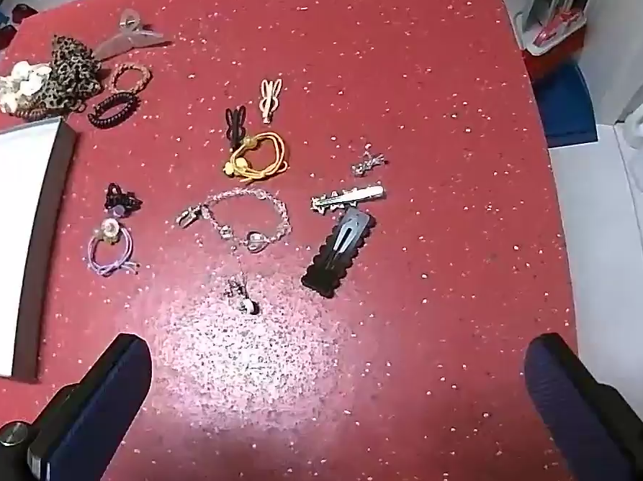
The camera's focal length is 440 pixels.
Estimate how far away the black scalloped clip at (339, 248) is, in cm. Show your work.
Actual size ~ 7.8 cm
Edge pixels: (315, 290), (362, 210)
Size in the image = sqrt((362 - 315)**2 + (290 - 210)**2) = 93 px
Distance = focal length * actual size / size in the image = 440 * 7.8 / 93 = 36.9 cm
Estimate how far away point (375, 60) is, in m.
0.451
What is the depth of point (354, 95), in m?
0.435
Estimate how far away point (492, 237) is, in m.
0.366
